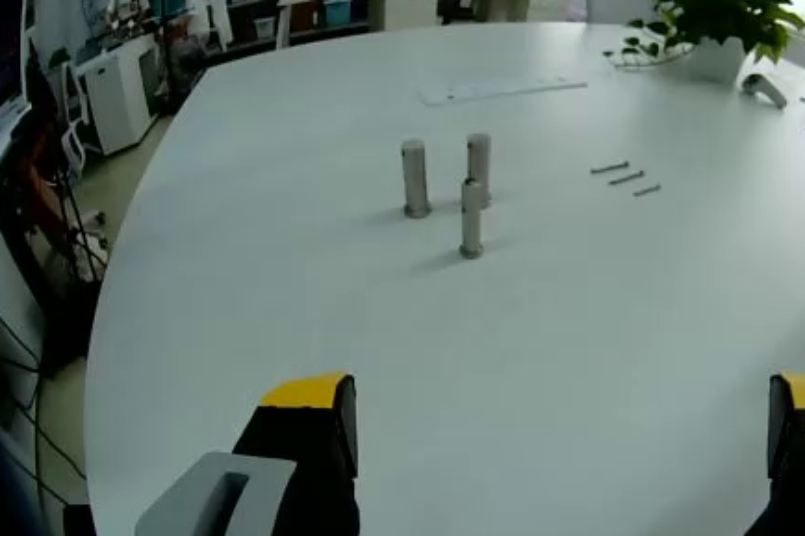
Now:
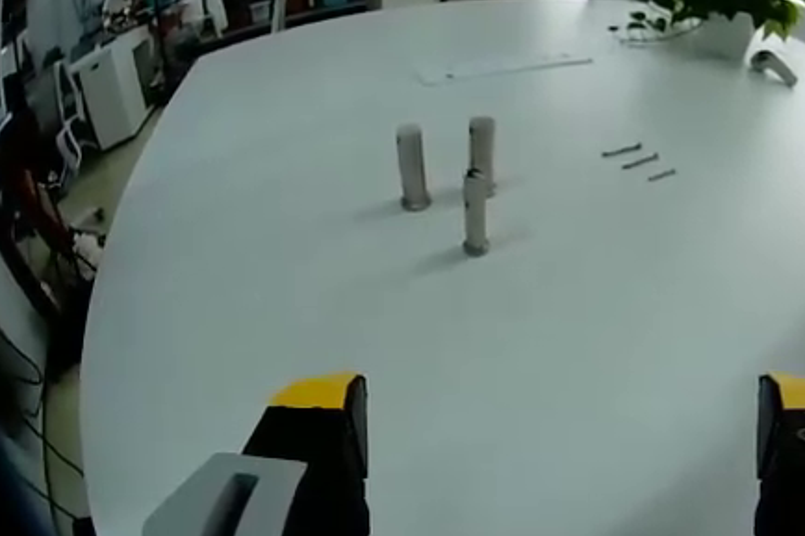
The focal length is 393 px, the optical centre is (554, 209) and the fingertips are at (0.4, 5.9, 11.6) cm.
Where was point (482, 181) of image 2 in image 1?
[478, 189]
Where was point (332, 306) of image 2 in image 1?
[334, 304]
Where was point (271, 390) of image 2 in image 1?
[264, 389]
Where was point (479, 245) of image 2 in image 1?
[474, 249]
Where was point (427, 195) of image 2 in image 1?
[428, 204]
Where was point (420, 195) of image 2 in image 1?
[421, 204]
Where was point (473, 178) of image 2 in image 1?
[470, 186]
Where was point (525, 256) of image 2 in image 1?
[520, 264]
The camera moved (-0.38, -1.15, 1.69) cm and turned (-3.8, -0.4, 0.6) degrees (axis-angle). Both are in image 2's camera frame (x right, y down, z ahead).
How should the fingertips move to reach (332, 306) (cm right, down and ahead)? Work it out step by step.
Same point in image 1: (334, 304)
Lens distortion: noticeable, but triangulation still works here
With the camera's turn undone = (334, 304) rotated by (3.8, 0.4, -0.6) degrees = (341, 279)
Disparity in y = 279 - 306 = -27 px
Pixels from centre = 279 - 209 = 70 px
Depth = (focal length · move down - pixels from centre · move ahead) / disparity = (393 · (-1.15) - 70 · 1.69) / (-27) = (-451.95 - 118.3) / (-27) = -570.25 / (-27) = 21.1 cm
Right of the camera ≈ -13.8 cm
Down from the camera ≈ 6.1 cm
From the fingertips = (right, down, depth) - fingertips = (-13.8, 6.1, 21.1) - (0.4, 5.9, 11.6) = (-14.2, 0.2, 9.5) cm
Between the fingers? no
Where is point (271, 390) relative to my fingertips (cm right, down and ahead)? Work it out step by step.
Same point in image 1: (264, 389)
Lens distortion: too large to triangulate
Estimated depth ≈ 16.2 cm
Right of the camera ≈ -16.0 cm
Down from the camera ≈ 10.3 cm
From the fingertips = (right, down, depth) - fingertips = (-16.0, 10.3, 16.2) - (0.4, 5.9, 11.6) = (-16.4, 4.4, 4.6) cm
Between the fingers? no
